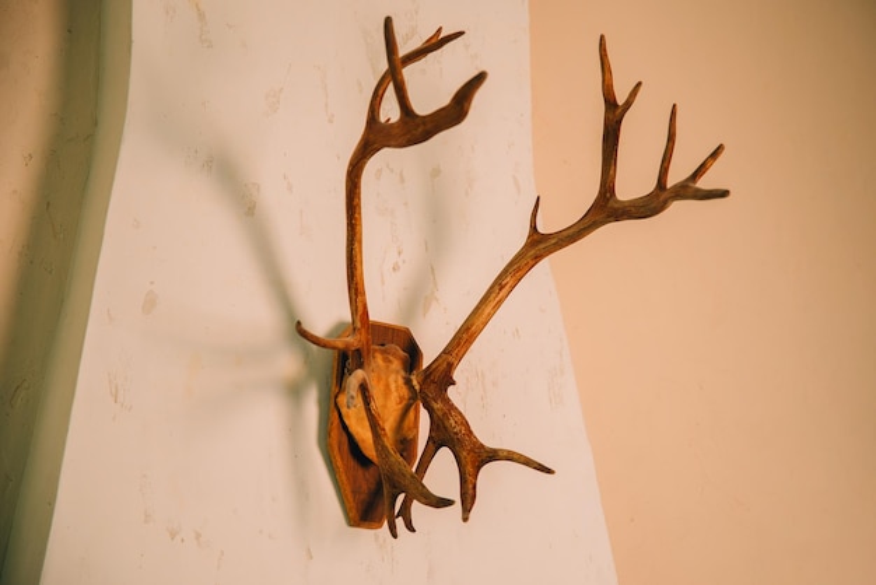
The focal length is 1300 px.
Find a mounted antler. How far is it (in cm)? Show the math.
Location: (486, 308)
Opposite edges: (347, 501), (603, 39)
Span in pixels = sqrt((603 - 347)**2 + (501 - 39)**2) = 528 px
True span ~ 75.0 cm
Depth = focal length * true span / span in pixels = 1300 * 75.0 / 528 = 184.7 cm
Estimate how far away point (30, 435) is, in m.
1.759
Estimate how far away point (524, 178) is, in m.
2.220
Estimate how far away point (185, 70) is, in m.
1.819
